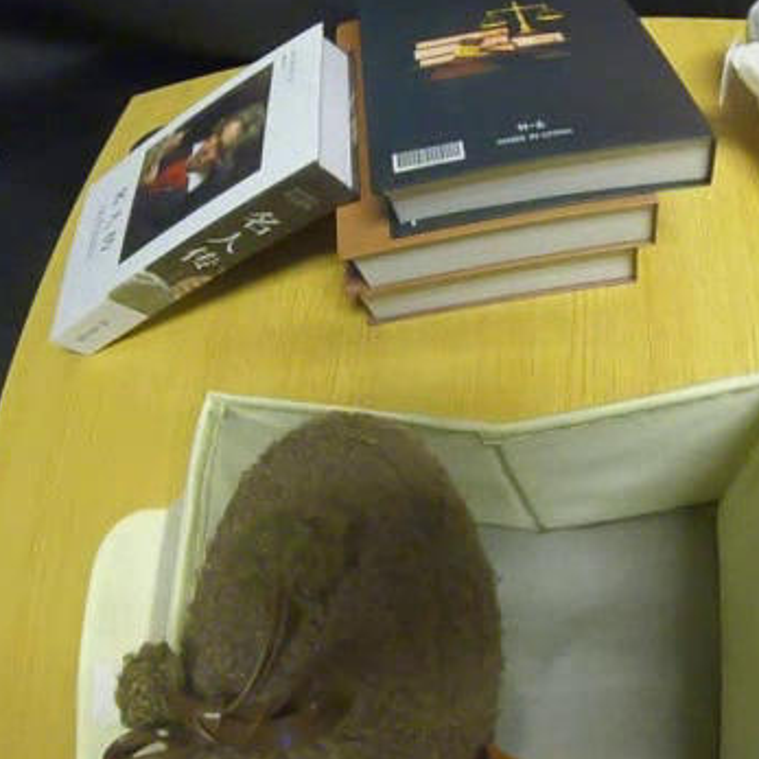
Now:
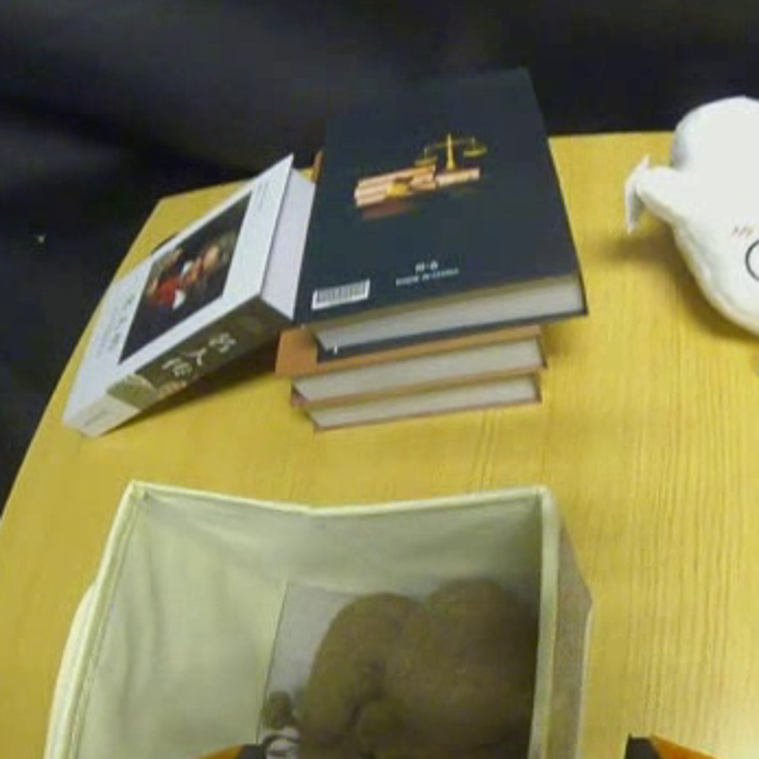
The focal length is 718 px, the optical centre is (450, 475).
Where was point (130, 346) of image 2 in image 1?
[133, 242]
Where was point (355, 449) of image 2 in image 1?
[422, 342]
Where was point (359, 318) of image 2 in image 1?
[448, 184]
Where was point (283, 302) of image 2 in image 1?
[343, 172]
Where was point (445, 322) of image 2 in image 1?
[550, 188]
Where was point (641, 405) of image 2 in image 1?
[745, 287]
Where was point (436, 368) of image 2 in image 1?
[533, 244]
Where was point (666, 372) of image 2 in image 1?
out of view
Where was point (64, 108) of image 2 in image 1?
[25, 7]
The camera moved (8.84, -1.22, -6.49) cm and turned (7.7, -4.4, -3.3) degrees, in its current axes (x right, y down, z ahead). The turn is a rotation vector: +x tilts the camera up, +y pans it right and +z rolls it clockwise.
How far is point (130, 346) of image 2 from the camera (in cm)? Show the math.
Same point in image 1: (133, 242)
Lens distortion: too large to triangulate
Depth by eye ≈ 54.1 cm
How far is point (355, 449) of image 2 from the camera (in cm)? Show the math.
Same point in image 1: (422, 342)
Lens distortion: too large to triangulate
Depth by eye ≈ 50.4 cm
